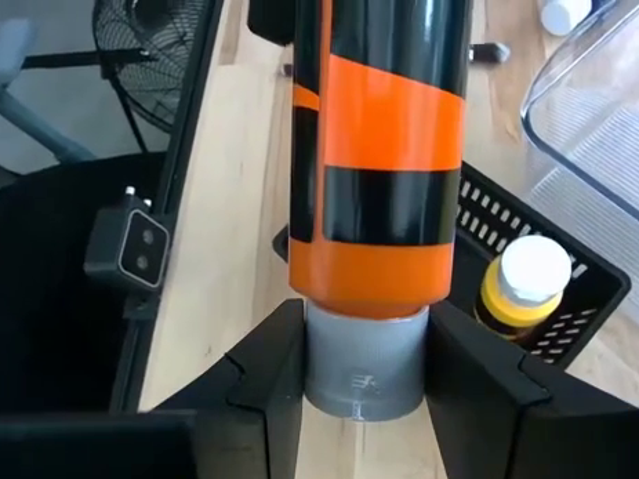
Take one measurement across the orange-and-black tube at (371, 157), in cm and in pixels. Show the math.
Physical size: about 3.1 cm
Endpoints: (294, 156), (460, 160)
Size in the image = sqrt((460 - 294)^2 + (160 - 156)^2) = 166 px
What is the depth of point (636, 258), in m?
0.28
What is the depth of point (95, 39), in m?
1.05
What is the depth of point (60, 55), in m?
1.65
